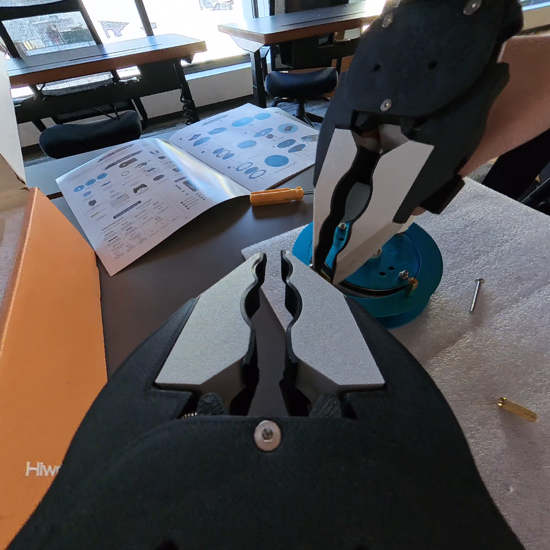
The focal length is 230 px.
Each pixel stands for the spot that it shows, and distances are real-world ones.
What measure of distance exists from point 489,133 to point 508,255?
142 mm

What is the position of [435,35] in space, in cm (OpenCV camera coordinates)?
(7.6, -11.3, 10.9)

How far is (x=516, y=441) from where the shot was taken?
0.13m

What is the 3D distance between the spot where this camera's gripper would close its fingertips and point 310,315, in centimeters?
7.3

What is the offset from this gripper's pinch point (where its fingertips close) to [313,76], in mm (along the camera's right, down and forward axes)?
(269, -1367, 1457)

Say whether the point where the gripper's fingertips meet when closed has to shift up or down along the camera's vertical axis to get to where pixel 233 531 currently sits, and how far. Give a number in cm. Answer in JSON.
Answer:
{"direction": "down", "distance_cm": 5.7}

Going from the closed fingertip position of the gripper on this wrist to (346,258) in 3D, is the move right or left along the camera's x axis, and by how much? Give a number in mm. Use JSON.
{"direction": "right", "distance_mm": 50}

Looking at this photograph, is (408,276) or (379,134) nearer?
(379,134)

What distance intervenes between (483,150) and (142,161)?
1.395ft

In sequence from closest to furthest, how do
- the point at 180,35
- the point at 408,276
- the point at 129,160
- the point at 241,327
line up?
the point at 241,327, the point at 408,276, the point at 129,160, the point at 180,35

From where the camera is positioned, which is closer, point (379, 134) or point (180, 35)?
point (379, 134)

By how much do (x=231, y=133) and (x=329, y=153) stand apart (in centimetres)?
36.1

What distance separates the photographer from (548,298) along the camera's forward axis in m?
0.18

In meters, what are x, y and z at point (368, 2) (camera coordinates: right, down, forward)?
(0.612, -1.777, 1.504)

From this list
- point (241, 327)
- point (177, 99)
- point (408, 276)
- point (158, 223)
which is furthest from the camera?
point (177, 99)

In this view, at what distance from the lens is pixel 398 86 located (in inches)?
4.83

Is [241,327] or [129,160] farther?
[129,160]

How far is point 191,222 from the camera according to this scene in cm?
29.5

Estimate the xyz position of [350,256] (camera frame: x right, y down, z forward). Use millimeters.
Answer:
(52, -12, 158)

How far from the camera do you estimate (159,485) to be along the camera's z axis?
0.142 feet

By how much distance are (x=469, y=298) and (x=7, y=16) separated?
2.23 m

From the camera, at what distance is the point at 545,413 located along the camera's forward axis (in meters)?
0.14

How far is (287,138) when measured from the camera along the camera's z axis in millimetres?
424

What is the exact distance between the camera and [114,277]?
0.807ft

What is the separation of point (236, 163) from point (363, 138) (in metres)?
0.27

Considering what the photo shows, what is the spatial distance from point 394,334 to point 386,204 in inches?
3.87

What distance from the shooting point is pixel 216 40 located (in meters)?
2.63
